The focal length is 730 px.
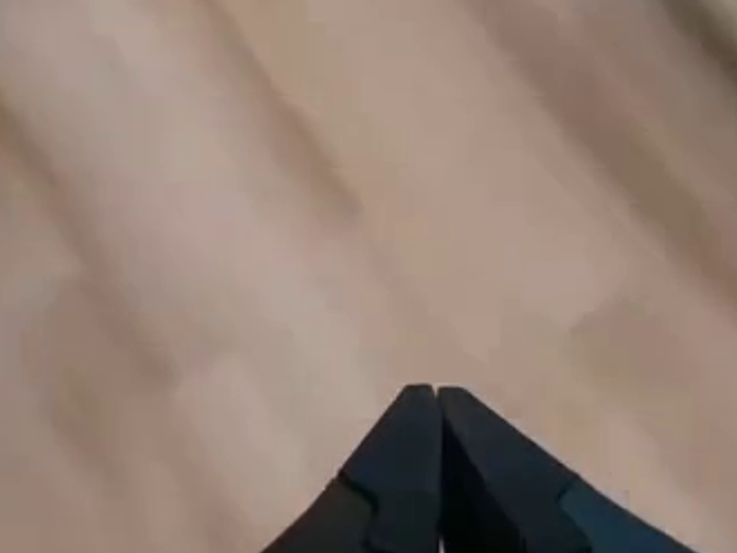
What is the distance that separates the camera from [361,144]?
0.382m

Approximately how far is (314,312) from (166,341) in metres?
0.077

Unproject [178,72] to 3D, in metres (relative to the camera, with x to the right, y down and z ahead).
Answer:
(-0.105, -0.112, 0.403)

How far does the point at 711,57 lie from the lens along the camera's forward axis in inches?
14.74

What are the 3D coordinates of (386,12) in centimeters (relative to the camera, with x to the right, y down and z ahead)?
(1.0, -14.4, 39.9)

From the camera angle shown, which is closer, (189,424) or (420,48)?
(189,424)

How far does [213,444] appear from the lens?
13.91 inches

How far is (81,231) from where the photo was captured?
386 millimetres

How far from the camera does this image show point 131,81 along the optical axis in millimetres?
404

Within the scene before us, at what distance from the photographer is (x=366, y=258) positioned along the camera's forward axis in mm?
368

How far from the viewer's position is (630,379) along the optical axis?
1.120ft

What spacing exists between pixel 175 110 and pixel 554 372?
24.2 cm

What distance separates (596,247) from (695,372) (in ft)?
0.245

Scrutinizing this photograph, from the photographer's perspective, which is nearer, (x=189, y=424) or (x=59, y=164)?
(x=189, y=424)

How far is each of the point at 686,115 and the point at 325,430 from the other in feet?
0.790

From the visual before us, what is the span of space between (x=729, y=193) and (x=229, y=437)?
27.3 cm

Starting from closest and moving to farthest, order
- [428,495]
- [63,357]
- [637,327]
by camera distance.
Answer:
[428,495] < [637,327] < [63,357]

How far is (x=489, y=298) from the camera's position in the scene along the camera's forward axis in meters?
0.357

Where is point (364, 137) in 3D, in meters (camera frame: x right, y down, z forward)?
(-0.002, -0.073, 0.383)

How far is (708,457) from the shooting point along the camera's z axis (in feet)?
1.083

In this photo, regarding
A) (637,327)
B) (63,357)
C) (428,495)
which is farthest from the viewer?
(63,357)

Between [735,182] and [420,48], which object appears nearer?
[735,182]

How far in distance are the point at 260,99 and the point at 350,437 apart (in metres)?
0.185
